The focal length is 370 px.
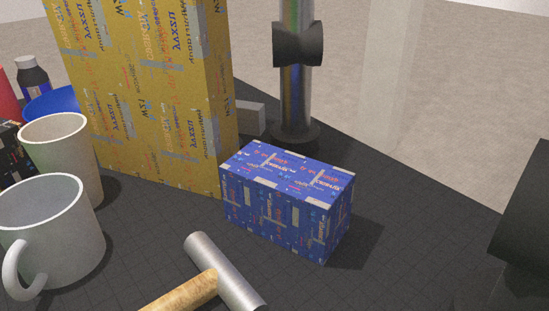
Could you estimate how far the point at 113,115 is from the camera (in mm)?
451

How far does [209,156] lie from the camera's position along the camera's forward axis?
0.424m

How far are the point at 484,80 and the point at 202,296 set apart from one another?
2611 mm

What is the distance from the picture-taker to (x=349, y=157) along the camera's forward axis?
529 mm

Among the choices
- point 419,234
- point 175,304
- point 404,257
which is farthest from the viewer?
point 419,234

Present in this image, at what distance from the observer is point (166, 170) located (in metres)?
0.468

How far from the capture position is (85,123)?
0.406 metres

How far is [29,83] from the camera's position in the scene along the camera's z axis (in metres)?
0.608

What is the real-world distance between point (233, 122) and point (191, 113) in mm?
60

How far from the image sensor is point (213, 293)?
0.331 m

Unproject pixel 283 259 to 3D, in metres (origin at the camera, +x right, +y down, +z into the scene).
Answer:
(0.010, 0.108, 0.379)

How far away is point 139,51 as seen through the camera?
0.381 meters

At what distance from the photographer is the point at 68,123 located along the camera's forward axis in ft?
1.421

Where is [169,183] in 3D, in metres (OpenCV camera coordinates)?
(-0.137, 0.037, 0.480)

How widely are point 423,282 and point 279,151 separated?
0.638ft

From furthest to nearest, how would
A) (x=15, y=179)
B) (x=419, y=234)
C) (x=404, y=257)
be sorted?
(x=15, y=179) > (x=419, y=234) > (x=404, y=257)

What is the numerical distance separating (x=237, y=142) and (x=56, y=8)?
0.804 ft

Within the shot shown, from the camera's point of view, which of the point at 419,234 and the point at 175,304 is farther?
the point at 419,234

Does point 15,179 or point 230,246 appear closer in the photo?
point 230,246

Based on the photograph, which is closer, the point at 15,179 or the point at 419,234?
the point at 419,234

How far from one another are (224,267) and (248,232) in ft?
0.251

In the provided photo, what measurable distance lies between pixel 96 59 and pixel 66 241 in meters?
0.201

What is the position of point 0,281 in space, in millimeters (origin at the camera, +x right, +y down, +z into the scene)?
(-272, 125, 363)
